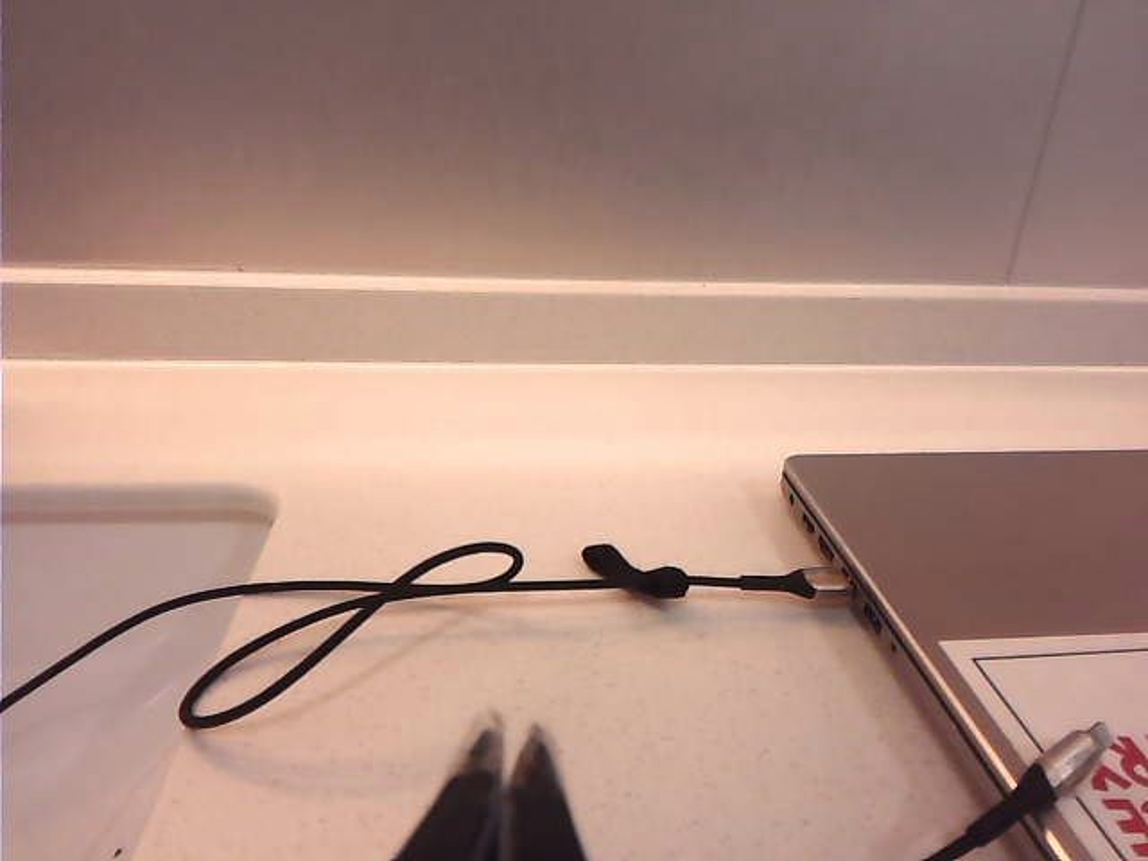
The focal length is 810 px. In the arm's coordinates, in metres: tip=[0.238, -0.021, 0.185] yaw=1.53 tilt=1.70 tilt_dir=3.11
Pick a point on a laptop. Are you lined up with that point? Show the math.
Laptop: at (971, 551)
Where the gripper would land if lowered vertically: below the picture
Gap right in the picture ≈ 0.155 m
Gap up in the picture ≈ 0.200 m
Picture right, in the arm's axes = (cos(yaw), sin(yaw)) = (cos(1.53), sin(1.53)) = (0.041, 0.999)
Picture up, in the arm's axes = (-sin(yaw), cos(yaw)) = (-0.999, 0.041)
Move = gap right * picture right + gap up * picture up = 0.155 * (0.041, 0.999) + 0.200 * (-0.999, 0.041) = (-0.193, 0.163) m
Target = tip + move = (0.238, -0.021) + (-0.193, 0.163) = (0.045, 0.142) m
Distance to move = sqrt((-0.193)^2 + 0.163^2) = 0.253 m
Lined up (within 0.02 m)? 0.253 >= 0.02, so no
